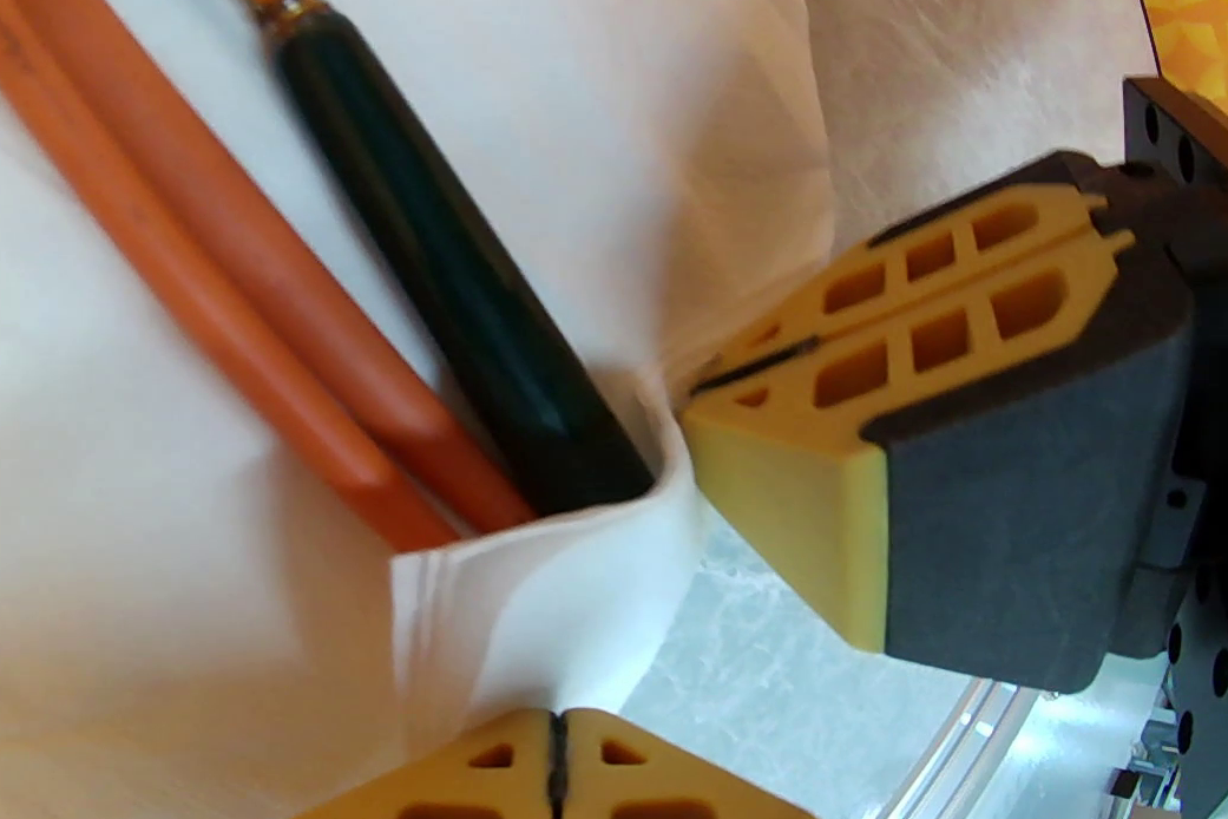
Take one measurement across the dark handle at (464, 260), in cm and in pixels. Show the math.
True span ~ 1.2 cm
Opposite edges: (408, 296), (498, 239)
Span in the image = sqrt((498 - 408)**2 + (296 - 239)**2) = 107 px
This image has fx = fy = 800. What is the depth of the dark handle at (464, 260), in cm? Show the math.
Distance = focal length * true span / span in the image = 800 * 1.2 / 107 = 9.0 cm
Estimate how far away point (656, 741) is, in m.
0.077
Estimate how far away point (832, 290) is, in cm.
10.7
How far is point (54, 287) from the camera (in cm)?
6.6
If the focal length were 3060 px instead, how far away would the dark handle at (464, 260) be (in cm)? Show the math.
Distance = focal length * true span / span in the image = 3060 * 1.2 / 107 = 34.3 cm
